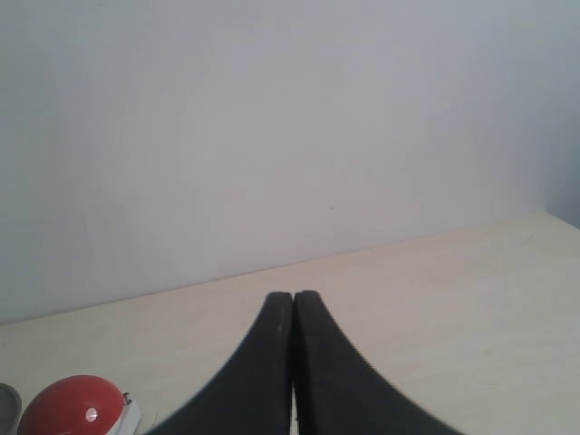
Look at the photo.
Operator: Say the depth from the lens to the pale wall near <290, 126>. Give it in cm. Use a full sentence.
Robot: The pale wall near <290, 126> has a depth from the camera of 56.0 cm.
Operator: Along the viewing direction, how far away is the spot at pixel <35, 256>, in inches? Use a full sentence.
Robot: In this image, the depth of the spot at pixel <35, 256> is roughly 23.8 in.
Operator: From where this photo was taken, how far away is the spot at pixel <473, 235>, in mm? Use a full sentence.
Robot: Measured from the camera, the spot at pixel <473, 235> is 660 mm away.
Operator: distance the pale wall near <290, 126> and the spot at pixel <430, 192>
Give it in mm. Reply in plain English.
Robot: Straight-line distance, the pale wall near <290, 126> to the spot at pixel <430, 192>: 223 mm.
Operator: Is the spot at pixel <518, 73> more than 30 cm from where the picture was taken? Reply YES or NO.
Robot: YES
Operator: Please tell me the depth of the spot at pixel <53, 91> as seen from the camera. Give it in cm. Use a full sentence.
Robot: In camera coordinates, the spot at pixel <53, 91> has a depth of 51.2 cm.
